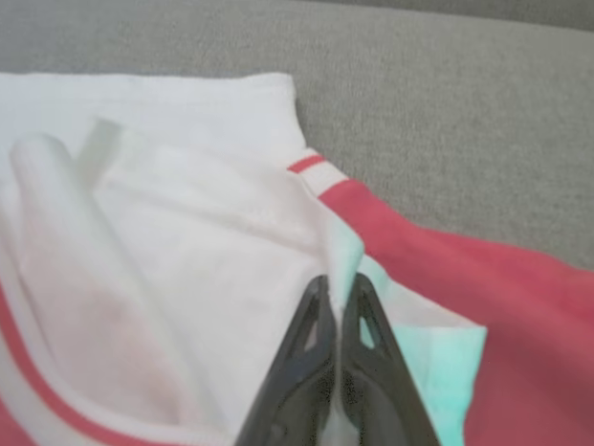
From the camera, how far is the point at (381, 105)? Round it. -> 17 cm
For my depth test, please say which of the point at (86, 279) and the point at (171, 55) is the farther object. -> the point at (171, 55)
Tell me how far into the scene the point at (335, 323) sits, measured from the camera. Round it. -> 8 cm
